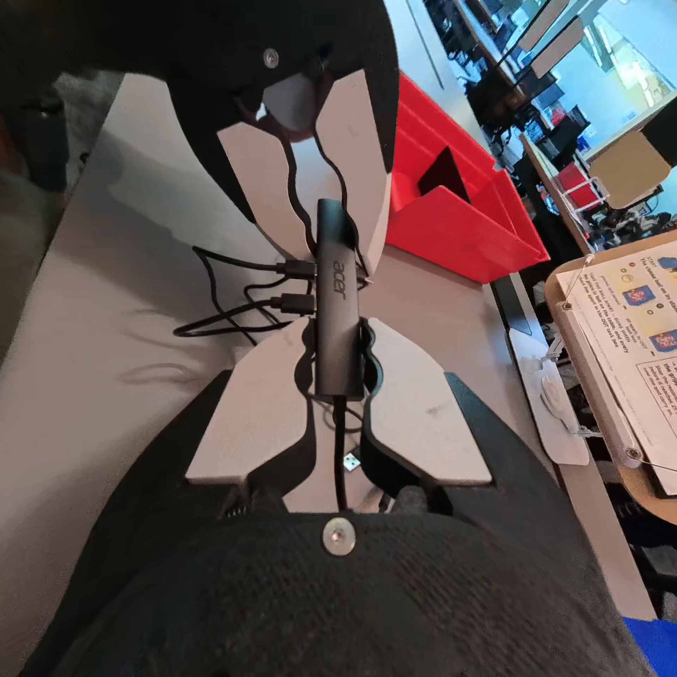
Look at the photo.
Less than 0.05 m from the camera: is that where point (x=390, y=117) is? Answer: no
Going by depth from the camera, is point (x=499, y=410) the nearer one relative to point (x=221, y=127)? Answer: no
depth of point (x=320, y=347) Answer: 0.127 m
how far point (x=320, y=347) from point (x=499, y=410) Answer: 0.363 m
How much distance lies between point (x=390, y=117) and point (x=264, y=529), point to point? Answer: 0.155 m
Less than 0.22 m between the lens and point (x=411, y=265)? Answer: no
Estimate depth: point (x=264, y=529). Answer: 0.051 m
